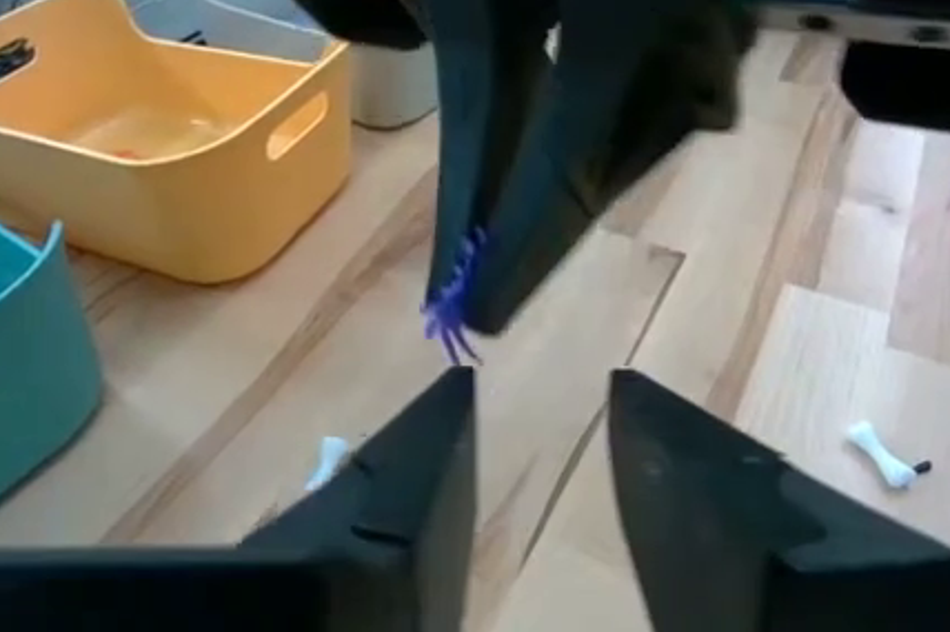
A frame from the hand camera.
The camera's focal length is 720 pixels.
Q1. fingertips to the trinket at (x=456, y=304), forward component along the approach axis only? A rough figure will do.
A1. 4 centimetres

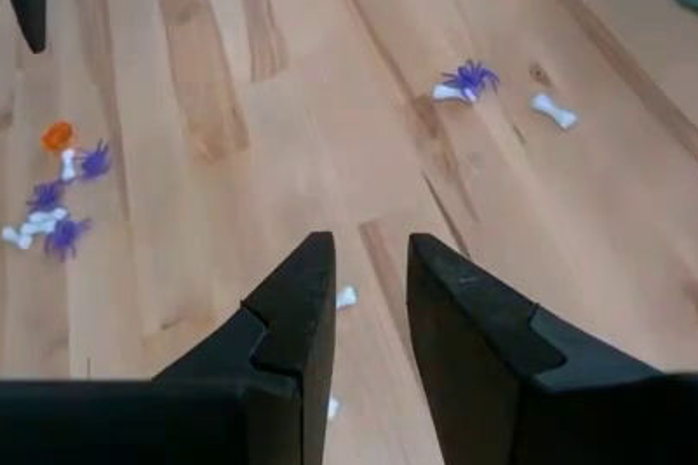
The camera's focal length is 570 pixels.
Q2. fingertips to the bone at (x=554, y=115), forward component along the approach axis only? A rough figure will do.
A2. 20 centimetres

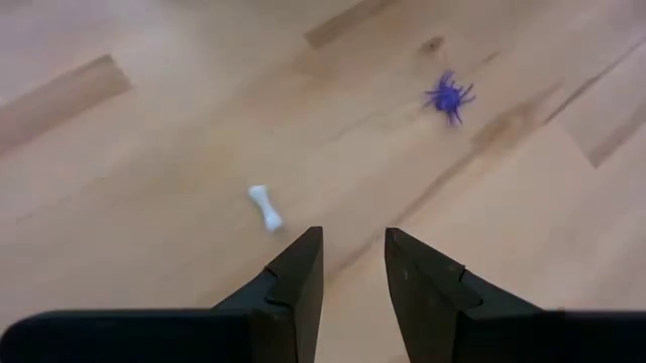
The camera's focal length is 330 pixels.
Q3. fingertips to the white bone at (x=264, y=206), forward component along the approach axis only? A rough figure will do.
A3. 6 centimetres

